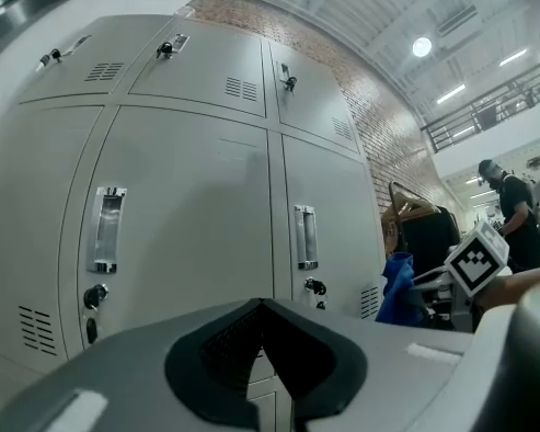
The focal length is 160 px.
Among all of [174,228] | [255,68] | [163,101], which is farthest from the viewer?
[255,68]

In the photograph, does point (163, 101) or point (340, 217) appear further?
point (340, 217)

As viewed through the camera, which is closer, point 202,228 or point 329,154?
point 202,228

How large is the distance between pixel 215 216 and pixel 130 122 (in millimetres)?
204

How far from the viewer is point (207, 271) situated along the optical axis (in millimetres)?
195

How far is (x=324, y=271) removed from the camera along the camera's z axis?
0.901 ft

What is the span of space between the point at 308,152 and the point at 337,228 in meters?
0.17

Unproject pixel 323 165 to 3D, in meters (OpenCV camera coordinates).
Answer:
(0.116, -0.110, 0.342)

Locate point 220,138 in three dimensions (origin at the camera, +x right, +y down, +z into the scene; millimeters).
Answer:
(-79, -126, 249)

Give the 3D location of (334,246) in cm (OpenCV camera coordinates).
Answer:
(12.2, 5.6, 29.9)

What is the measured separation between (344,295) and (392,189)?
1.14 meters

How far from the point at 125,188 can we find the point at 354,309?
43.8 centimetres

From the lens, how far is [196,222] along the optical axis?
0.670ft

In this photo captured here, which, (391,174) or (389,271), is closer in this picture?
(389,271)

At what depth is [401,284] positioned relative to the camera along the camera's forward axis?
0.762 feet

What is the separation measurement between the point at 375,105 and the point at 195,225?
12.505 ft

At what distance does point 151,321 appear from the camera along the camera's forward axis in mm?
150

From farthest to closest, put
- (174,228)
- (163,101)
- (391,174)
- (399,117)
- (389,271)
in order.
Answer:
(399,117) → (391,174) → (389,271) → (163,101) → (174,228)

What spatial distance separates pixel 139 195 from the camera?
17.8cm

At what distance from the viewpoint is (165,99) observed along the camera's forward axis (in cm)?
22.1

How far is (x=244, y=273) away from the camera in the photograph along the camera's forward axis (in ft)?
0.71

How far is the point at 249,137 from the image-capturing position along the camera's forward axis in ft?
0.90

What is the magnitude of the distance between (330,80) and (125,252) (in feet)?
2.53
